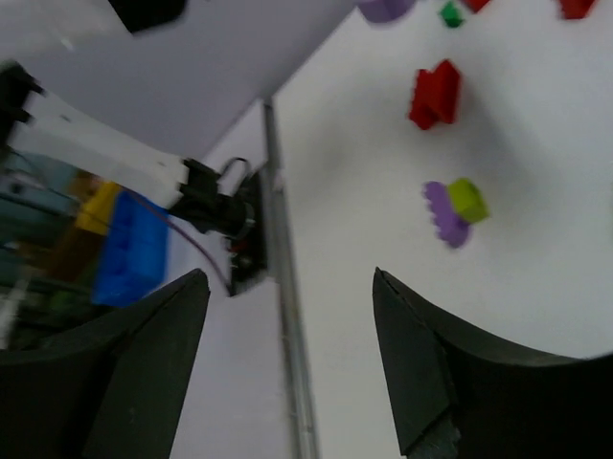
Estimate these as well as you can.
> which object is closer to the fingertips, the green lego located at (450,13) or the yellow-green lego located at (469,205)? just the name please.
the yellow-green lego
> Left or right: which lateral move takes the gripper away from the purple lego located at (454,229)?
left
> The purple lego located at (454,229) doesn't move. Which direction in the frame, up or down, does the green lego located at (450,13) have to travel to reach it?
down
